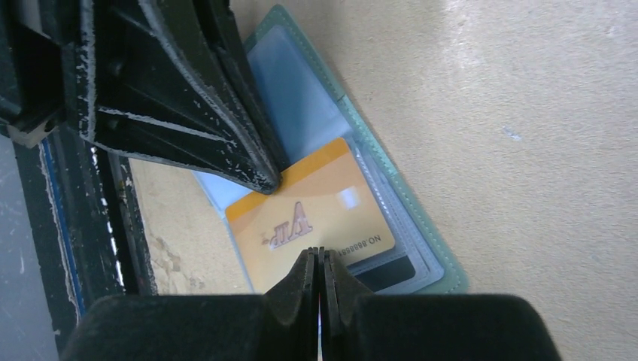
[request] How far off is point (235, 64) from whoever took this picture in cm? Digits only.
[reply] 12.8
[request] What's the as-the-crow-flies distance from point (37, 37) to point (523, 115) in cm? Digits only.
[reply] 17.6
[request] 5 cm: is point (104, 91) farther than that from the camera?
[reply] Yes
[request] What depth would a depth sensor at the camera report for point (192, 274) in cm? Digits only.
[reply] 21.9
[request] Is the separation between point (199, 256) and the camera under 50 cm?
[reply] Yes
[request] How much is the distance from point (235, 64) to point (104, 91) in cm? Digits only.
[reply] 4.8
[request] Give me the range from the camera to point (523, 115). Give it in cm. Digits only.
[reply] 12.6
